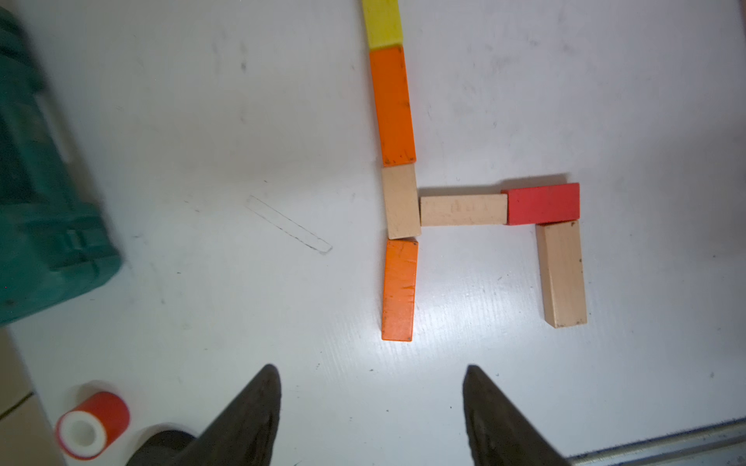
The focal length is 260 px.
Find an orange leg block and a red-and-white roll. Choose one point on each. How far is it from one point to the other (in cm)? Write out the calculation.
Orange leg block: at (399, 290), depth ≈ 23.5 cm
Red-and-white roll: at (92, 423), depth ≈ 24.6 cm
Difference across the image ≈ 31.5 cm
Depth difference = 24.6 - 23.5 = 1.1 cm
Straight-line distance = √(difference across the image² + depth difference²) = √(31.5² + 1.1²) = 31.5 cm
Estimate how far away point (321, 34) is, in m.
0.225
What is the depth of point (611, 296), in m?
0.240
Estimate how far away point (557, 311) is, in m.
0.230
